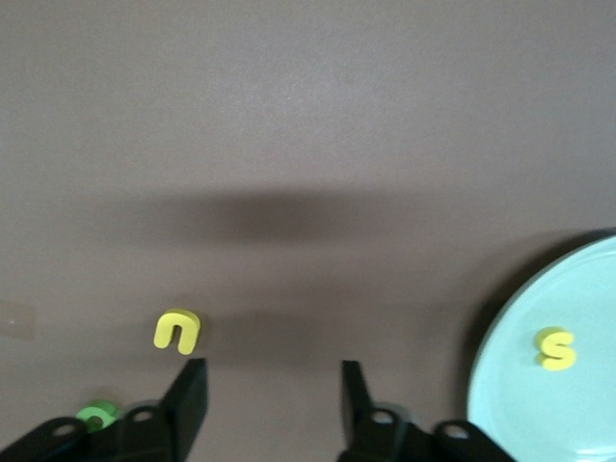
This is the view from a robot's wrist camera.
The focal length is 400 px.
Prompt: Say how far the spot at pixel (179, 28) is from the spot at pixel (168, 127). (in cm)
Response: 5.1

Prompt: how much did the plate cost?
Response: can't tell from the photo

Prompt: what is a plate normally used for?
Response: serving or holding food

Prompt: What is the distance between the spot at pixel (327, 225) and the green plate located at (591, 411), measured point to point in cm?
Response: 20.6

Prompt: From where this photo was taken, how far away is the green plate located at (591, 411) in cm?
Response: 25.2

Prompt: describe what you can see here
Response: a plain greyish surface with a yellow arch-shaped piece on it and a pale turquoise plate at the right edge holding a yellow letter s. a green curved piece is partly hidden behind the black gripper fingers at the bottom. there's also a small piece of what looks like tape at the left edge.

